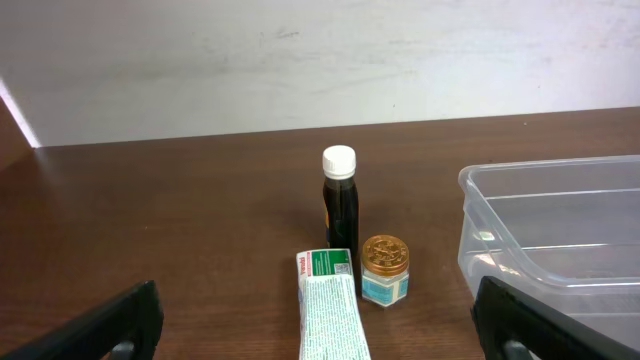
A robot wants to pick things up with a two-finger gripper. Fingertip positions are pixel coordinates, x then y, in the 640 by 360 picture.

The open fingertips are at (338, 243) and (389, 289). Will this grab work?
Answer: No

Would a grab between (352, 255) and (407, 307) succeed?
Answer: Yes

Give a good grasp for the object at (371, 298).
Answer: [[349, 272], [420, 279]]

